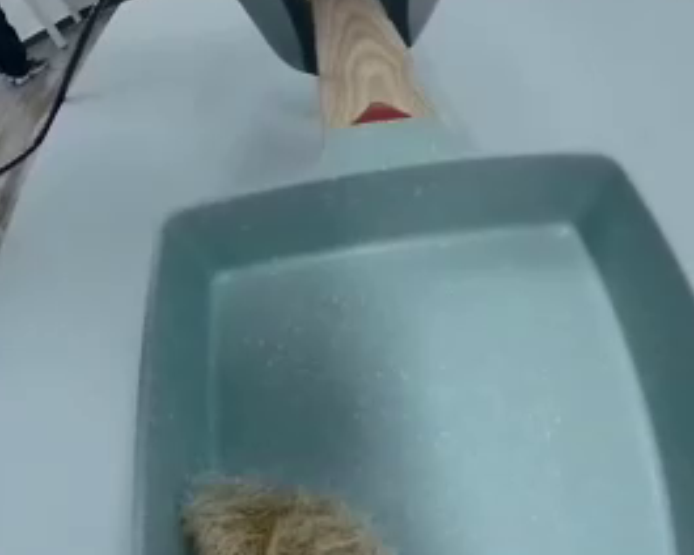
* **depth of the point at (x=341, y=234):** 15 centimeters
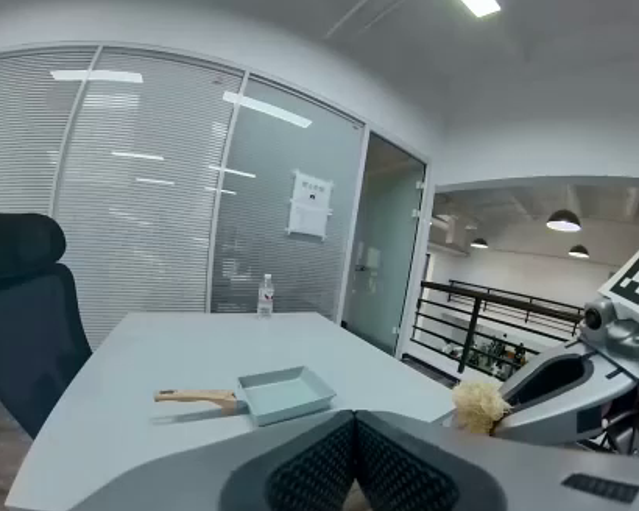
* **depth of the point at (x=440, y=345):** 233 centimeters
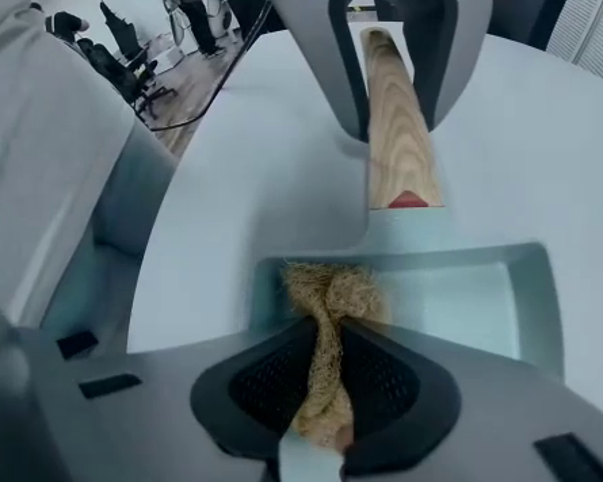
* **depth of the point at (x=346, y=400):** 10 centimeters
